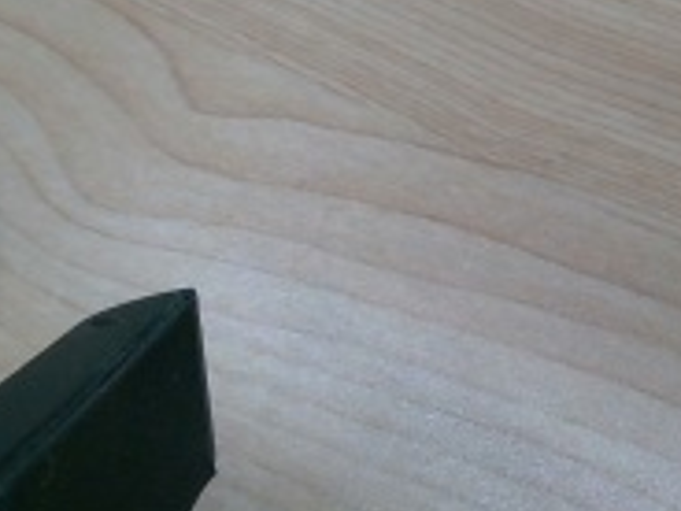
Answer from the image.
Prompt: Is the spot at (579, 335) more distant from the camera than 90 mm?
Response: yep

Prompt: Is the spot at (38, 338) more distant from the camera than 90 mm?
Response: yep

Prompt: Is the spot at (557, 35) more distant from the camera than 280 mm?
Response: nope

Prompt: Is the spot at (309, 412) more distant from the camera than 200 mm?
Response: nope

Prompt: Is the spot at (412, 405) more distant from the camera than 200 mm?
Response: nope

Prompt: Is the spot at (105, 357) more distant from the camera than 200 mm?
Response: nope

